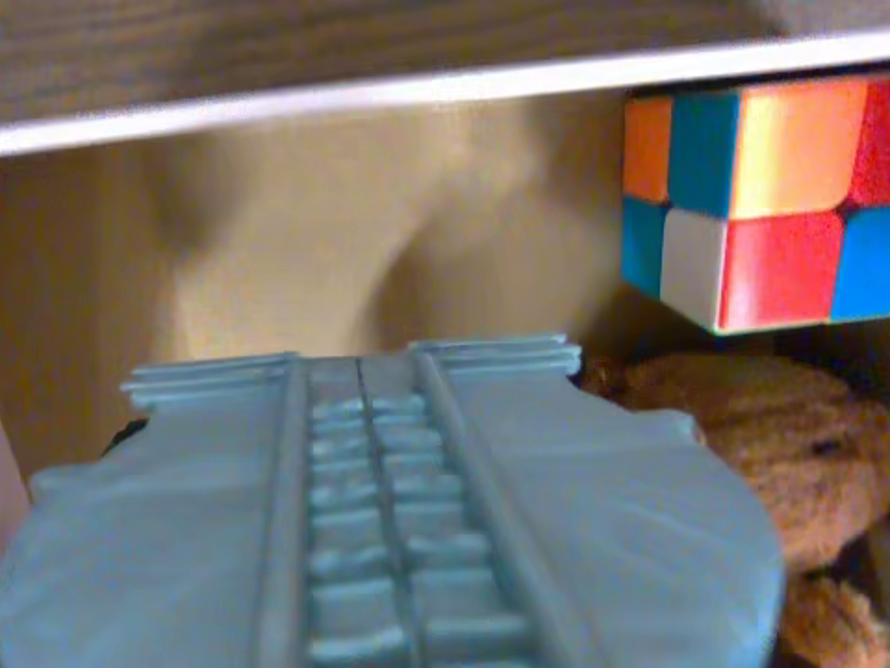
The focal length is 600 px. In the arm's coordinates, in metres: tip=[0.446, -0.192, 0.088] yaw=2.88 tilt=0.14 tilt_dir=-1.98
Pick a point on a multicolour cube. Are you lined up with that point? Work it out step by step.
Multicolour cube: at (794, 179)
Going straight down, the gripper lands at: (364, 349)
Offset right in the picture ≈ 0.085 m
Offset up in the picture ≈ 0.055 m
Picture right, in the arm's axes = (cos(yaw), sin(yaw)) = (cos(2.88), sin(2.88)) = (-0.966, 0.259)
Picture up, in the arm's axes = (-sin(yaw), cos(yaw)) = (-0.259, -0.966)
Move = offset right × picture right + offset up × picture up = 0.085 × (-0.966, 0.259) + 0.055 × (-0.259, -0.966) = (-0.096, -0.031) m
New position = tip + move = (0.446, -0.192) + (-0.096, -0.031) = (0.350, -0.223) m
Distance to move = √((-0.096)² + (-0.031)²) = 0.101 m
Lined up (within 0.02 m)? 0.101 ≥ 0.02, so no
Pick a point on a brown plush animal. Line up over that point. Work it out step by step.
Brown plush animal: at (807, 438)
Going straight down, the gripper lands at: (364, 349)
Offset right in the picture ≈ 0.096 m
Offset up in the picture ≈ 0.001 m
Picture right, in the arm's axes = (cos(yaw), sin(yaw)) = (cos(2.88), sin(2.88)) = (-0.966, 0.259)
Picture up, in the arm's axes = (-sin(yaw), cos(yaw)) = (-0.259, -0.966)
Move = offset right × picture right + offset up × picture up = 0.096 × (-0.966, 0.259) + 0.001 × (-0.259, -0.966) = (-0.093, 0.024) m
New position = tip + move = (0.446, -0.192) + (-0.093, 0.024) = (0.353, -0.168) m
Distance to move = √((-0.093)² + 0.024²) = 0.096 m
Lined up to begin with (within 0.02 m)? 0.096 ≥ 0.02, so no
